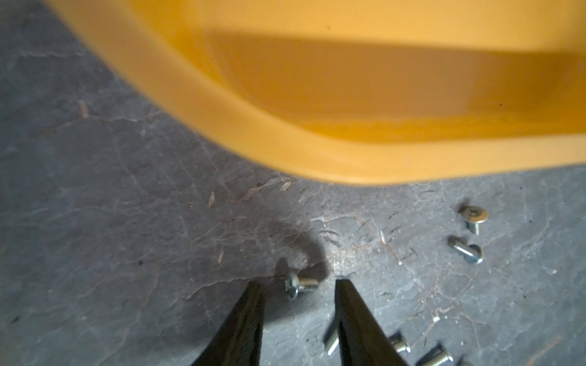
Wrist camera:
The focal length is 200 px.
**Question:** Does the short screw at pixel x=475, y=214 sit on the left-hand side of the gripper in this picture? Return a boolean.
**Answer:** false

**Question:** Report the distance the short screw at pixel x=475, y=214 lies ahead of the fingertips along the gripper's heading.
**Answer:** approximately 3.3 centimeters

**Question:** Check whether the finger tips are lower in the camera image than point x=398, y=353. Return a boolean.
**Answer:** false

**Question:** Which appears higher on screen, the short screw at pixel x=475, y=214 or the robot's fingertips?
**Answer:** the short screw at pixel x=475, y=214

